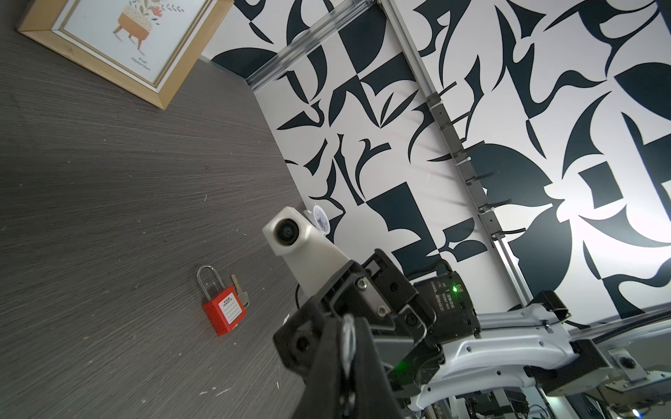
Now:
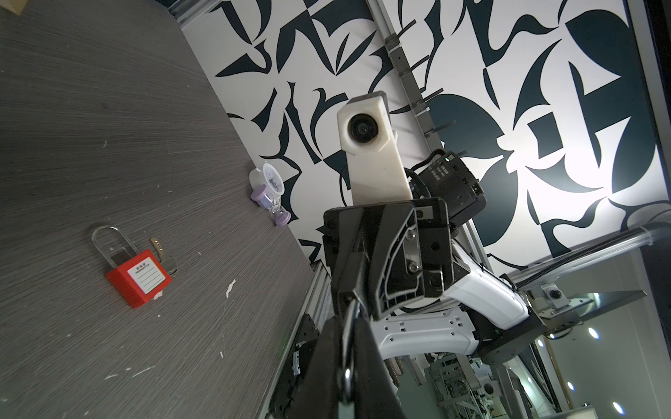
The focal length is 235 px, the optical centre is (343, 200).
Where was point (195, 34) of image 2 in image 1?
[264, 97]
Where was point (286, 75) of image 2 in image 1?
[336, 128]
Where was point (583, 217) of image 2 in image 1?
[656, 274]
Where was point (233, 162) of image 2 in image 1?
[288, 205]
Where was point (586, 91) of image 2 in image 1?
[646, 141]
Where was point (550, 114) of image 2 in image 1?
[605, 164]
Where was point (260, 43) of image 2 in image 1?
[316, 103]
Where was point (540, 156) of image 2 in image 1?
[596, 206]
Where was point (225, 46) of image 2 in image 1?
[286, 106]
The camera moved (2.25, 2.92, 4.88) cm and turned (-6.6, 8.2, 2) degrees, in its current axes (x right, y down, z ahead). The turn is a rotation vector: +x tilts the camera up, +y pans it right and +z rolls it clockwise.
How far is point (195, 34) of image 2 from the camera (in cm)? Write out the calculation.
Match in image 1: (264, 97)
Lens distortion: small, but non-square pixels can throw off triangulation
Depth ~ 62.5 cm
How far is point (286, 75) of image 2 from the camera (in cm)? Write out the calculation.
Match in image 1: (336, 128)
Lens distortion: small, but non-square pixels can throw off triangulation
Depth ~ 62.7 cm
